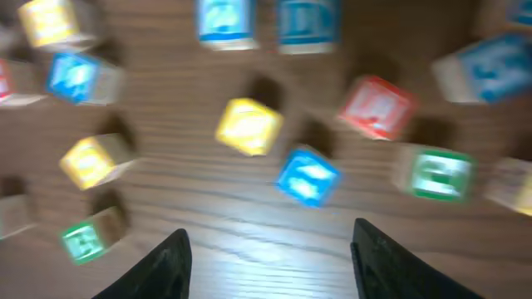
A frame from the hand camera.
Input: To find the red cube seen at (376, 109) in the image after spotting the yellow cube seen at (248, 127), should I look left or right?
Output: Right
Input: If a horizontal line swept down the image from its top edge, which would it touch first, the yellow cube seen at (248, 127) or the blue cube seen at (307, 176)?
Output: The yellow cube
Input: Knock the yellow cube seen at (248, 127) into the red cube seen at (376, 109): which way does the red cube seen at (376, 109) go on camera, right or left?
Output: Right
